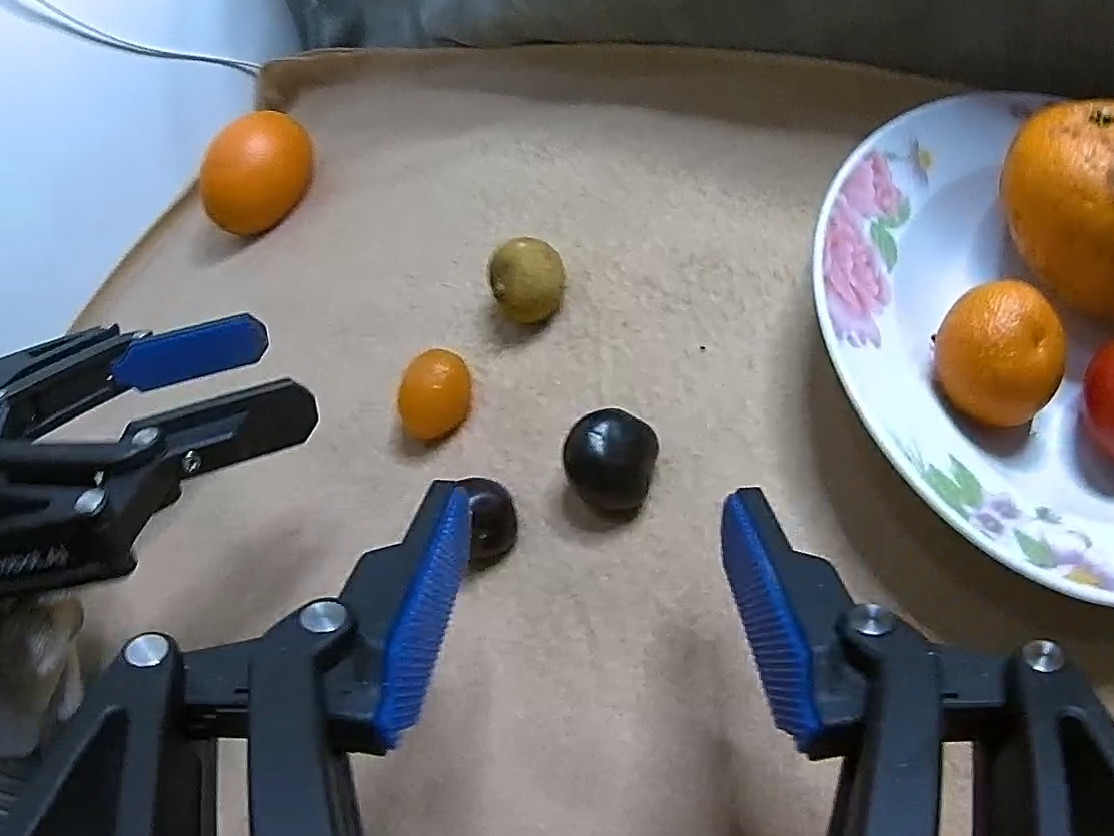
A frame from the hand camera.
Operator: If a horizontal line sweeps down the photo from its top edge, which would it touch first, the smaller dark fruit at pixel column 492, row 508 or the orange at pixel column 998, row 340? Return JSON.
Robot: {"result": "the orange"}
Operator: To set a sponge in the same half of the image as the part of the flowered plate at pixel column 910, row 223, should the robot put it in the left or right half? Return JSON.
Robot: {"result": "right"}
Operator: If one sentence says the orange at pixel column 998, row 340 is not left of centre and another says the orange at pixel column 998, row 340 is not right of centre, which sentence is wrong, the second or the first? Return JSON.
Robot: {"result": "the second"}
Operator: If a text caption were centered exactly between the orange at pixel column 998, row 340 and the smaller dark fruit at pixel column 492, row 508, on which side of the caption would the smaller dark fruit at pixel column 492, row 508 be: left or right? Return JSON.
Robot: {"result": "left"}
